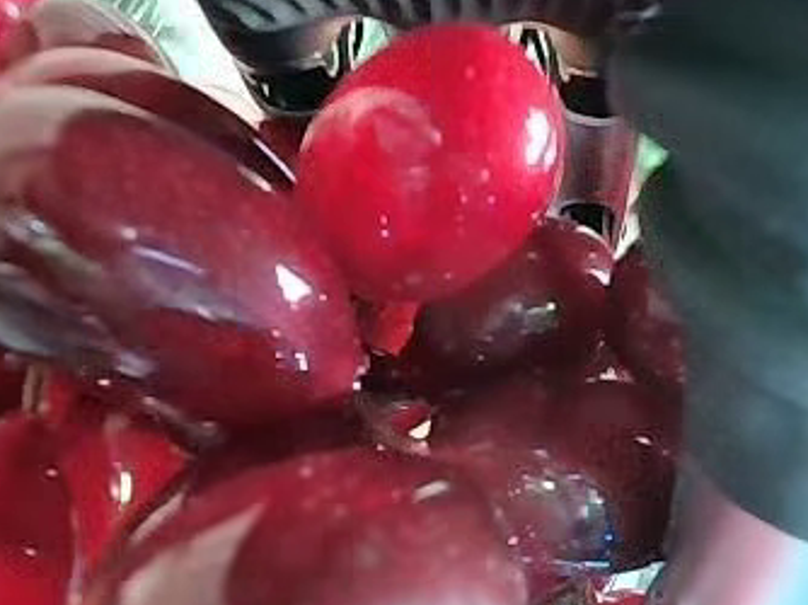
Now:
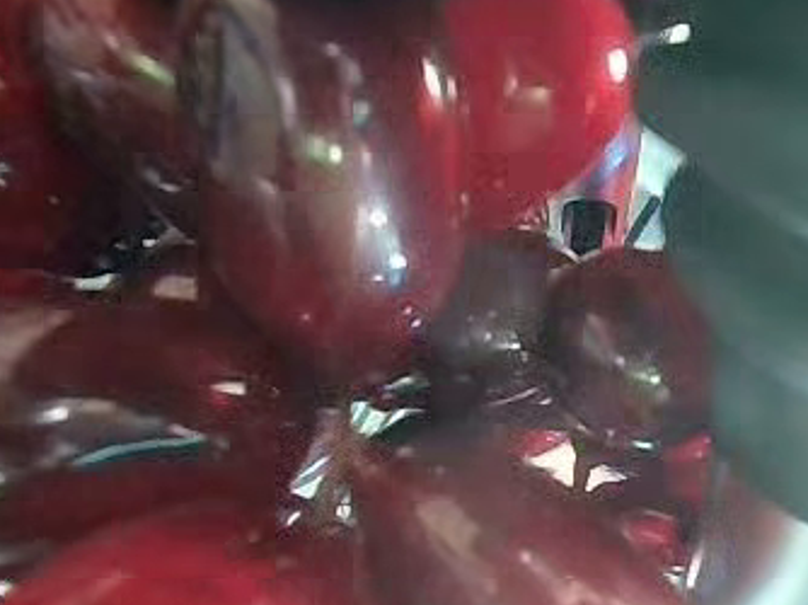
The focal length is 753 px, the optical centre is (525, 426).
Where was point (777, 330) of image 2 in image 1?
moved
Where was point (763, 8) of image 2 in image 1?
on the gripper
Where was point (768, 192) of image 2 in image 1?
on the gripper
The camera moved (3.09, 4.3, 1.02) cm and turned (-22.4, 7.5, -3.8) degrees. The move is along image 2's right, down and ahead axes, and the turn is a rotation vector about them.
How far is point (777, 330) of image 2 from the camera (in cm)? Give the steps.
Same point in image 1: it moved, so can't triangulate
Estimated depth: about 6.0 cm
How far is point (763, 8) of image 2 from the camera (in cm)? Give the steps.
Same point in image 1: it moves with the camera, so can't triangulate
Estimated depth: about 4.9 cm
